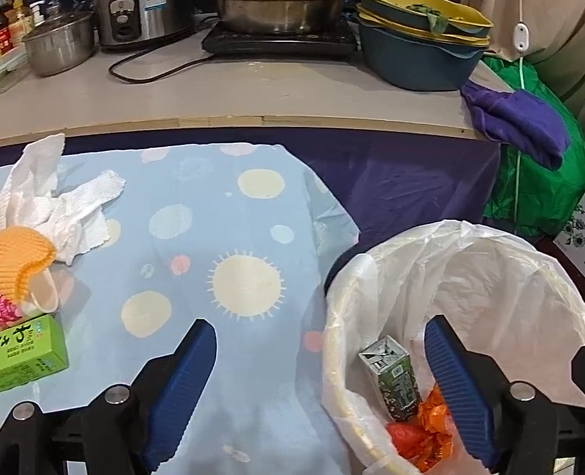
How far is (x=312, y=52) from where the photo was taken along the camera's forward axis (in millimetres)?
572

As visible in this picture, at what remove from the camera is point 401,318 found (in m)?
0.388

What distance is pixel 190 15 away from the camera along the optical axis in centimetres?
69.0

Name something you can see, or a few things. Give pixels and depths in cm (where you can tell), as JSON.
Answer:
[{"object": "blue spotted tablecloth", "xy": [178, 267], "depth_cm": 31.4}, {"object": "green drink carton", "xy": [390, 380], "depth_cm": 36.2}, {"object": "purple cloth", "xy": [520, 119], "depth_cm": 41.6}, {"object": "counter", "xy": [213, 99], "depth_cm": 47.6}, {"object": "trash bin", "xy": [573, 308], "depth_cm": 25.4}, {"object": "green box", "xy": [7, 360]}]

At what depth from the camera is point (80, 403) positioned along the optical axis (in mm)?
222

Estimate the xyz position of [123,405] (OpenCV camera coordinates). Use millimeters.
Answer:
(-41, 40, 72)

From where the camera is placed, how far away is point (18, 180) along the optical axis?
0.923 feet

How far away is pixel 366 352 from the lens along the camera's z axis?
0.393m

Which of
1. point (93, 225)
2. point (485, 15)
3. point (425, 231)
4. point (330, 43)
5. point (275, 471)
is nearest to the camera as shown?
point (275, 471)

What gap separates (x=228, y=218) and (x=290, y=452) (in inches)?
9.00

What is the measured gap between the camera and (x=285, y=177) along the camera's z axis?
0.410m

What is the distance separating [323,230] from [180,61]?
0.422 metres

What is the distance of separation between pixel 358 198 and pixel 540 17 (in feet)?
2.217

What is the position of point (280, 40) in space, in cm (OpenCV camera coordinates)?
(-2.6, -34.3, 55.6)

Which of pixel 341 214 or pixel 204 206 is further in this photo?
pixel 341 214

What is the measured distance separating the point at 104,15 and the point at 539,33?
103.0 cm

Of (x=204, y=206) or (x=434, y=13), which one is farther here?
(x=434, y=13)

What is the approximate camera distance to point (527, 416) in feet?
0.195
